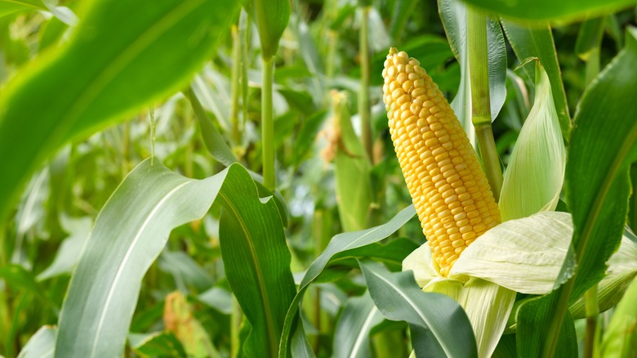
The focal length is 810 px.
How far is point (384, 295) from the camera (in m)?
0.656
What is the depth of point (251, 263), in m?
0.712
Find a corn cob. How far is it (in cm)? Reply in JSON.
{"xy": [435, 162], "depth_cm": 63.2}
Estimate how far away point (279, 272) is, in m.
0.712
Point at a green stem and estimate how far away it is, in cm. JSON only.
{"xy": [482, 98], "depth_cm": 64.1}
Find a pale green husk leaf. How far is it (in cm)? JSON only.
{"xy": [535, 159], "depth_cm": 65.6}
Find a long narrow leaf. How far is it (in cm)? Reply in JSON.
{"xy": [547, 58], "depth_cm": 67.0}
